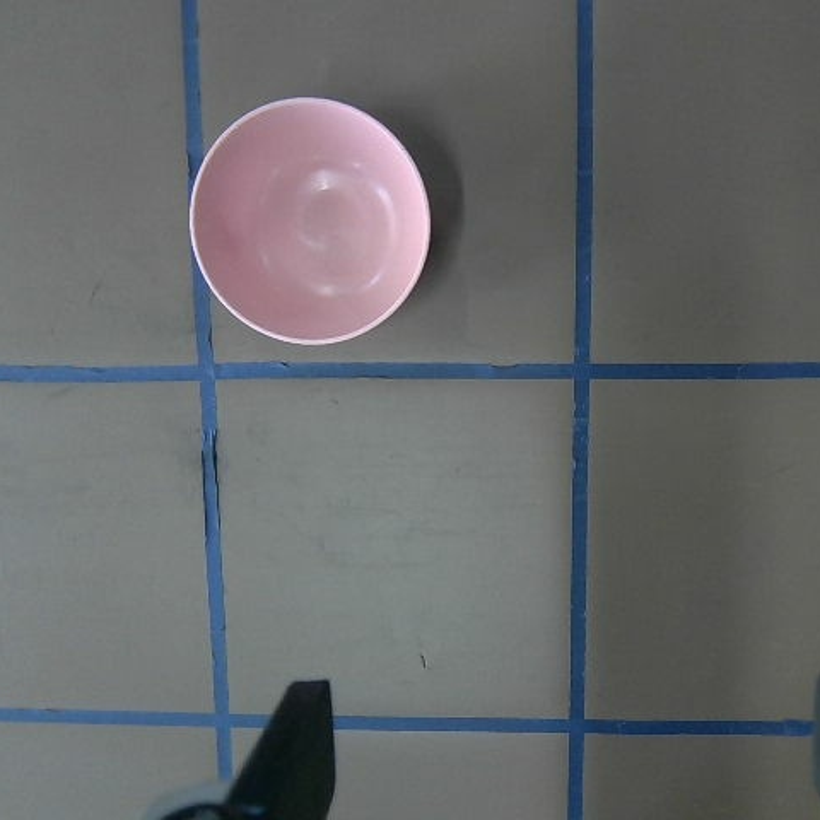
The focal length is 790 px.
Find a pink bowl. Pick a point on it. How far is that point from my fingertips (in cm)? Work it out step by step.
Where the fingertips would meet: pixel (567, 696), depth: about 16.0 cm
Pink bowl: pixel (310, 209), depth: about 48.2 cm
Ahead = object depth - fingertip depth = 48.2 - 16.0 = 32.2 cm
Right of the fingertips: about -13.4 cm
Down from the fingertips: about -18.0 cm
Straight-line distance = sqrt(ahead^2 + right^2 + down^2) = sqrt(32.2^2 + (-13.4)^2 + (-18.0)^2) = 39.2 cm
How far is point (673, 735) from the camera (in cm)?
52.6
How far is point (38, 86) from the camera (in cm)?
48.7
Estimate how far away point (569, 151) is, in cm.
48.1
